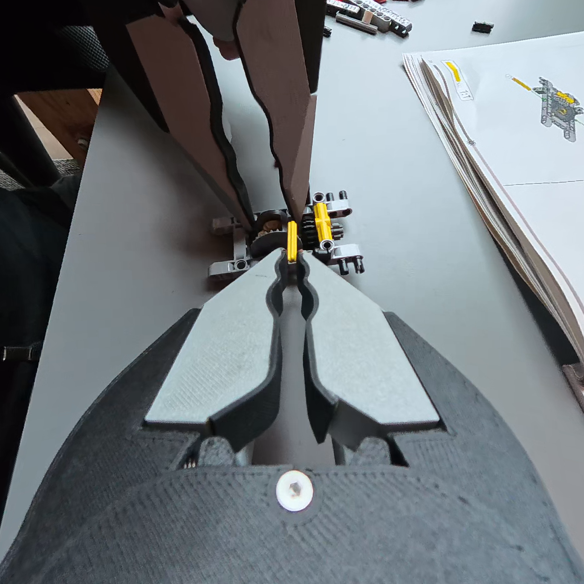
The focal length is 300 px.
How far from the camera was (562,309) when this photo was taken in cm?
15.5

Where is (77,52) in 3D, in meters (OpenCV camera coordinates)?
(-0.189, -0.212, 0.261)

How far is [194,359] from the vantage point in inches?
3.12

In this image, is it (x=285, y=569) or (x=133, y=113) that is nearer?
(x=285, y=569)

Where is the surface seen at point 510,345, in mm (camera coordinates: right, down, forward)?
(118, 28, 164)

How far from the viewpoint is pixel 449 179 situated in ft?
0.666

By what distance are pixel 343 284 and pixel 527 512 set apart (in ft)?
0.238

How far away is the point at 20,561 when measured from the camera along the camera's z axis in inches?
1.83

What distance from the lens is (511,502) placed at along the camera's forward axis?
0.175 feet

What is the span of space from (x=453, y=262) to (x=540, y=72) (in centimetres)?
19.5

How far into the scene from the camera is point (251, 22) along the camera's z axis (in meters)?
0.116

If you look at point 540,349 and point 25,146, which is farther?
point 25,146

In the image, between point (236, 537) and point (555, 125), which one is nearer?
point (236, 537)

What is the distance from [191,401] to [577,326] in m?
0.180

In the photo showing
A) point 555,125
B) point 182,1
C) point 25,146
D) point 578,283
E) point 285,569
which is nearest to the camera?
point 285,569

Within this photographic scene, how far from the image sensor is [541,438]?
5.86 inches

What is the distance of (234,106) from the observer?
0.227 metres

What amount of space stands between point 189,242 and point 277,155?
0.079 meters

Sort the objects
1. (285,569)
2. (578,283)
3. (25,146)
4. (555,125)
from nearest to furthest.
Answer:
(285,569)
(578,283)
(555,125)
(25,146)

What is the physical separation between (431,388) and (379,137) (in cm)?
20.0

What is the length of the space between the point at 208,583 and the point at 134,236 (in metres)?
0.186

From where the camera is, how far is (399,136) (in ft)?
0.710

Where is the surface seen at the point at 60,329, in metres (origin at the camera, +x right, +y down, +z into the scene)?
(-0.128, 0.020, 0.169)
